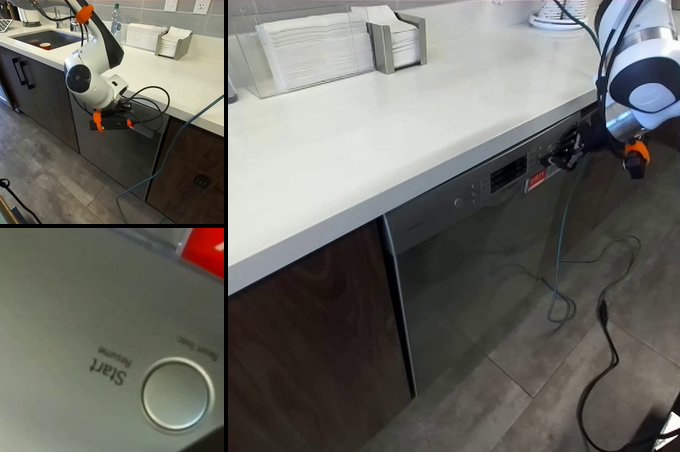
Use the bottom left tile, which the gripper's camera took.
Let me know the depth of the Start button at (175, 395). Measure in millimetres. 165 mm
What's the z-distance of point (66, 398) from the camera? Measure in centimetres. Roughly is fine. 16 cm
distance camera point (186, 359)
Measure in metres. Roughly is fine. 0.17 m
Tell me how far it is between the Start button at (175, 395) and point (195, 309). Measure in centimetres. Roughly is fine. 3 cm
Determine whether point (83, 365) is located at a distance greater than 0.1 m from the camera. yep
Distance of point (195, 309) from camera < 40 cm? yep
